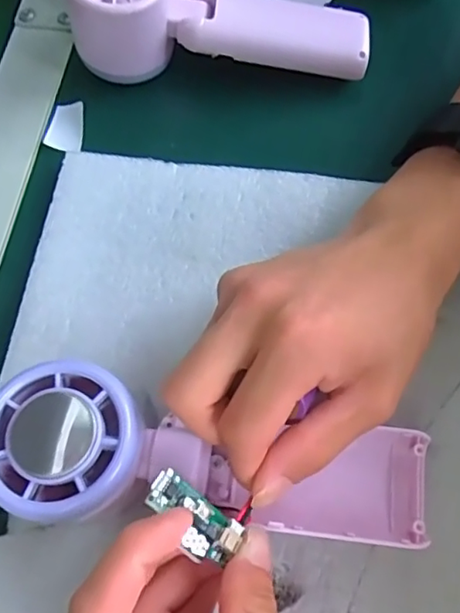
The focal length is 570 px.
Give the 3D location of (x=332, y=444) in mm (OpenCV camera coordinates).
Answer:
(36, 49, 202)

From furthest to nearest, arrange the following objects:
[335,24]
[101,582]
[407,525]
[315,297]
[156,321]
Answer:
[335,24] → [156,321] → [407,525] → [315,297] → [101,582]

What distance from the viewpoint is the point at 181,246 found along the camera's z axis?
28.7 centimetres

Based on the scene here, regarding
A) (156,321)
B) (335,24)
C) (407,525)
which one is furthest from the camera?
(335,24)

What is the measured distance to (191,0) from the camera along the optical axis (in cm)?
30.9

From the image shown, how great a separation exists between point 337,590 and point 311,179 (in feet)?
0.622

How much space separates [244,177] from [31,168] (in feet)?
0.396

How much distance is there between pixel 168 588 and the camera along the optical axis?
0.676 ft

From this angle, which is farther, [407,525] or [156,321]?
[156,321]

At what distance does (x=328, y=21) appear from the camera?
31.4 cm

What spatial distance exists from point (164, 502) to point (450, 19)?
12.58 inches

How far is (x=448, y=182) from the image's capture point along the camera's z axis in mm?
237

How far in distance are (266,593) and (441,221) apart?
0.156 meters

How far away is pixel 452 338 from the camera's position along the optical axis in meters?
0.262

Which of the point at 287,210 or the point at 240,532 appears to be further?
the point at 287,210

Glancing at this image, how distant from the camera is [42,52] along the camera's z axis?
1.136 feet

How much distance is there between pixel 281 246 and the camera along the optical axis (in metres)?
0.281

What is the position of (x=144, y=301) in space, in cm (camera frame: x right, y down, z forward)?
(-4.1, -0.2, 27.8)

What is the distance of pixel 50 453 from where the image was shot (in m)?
0.233

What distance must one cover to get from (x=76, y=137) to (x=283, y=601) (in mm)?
256

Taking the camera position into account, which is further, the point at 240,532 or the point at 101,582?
the point at 240,532

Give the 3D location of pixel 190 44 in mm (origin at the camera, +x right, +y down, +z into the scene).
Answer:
(-22, -144, 309)

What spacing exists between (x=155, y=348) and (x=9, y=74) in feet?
0.668
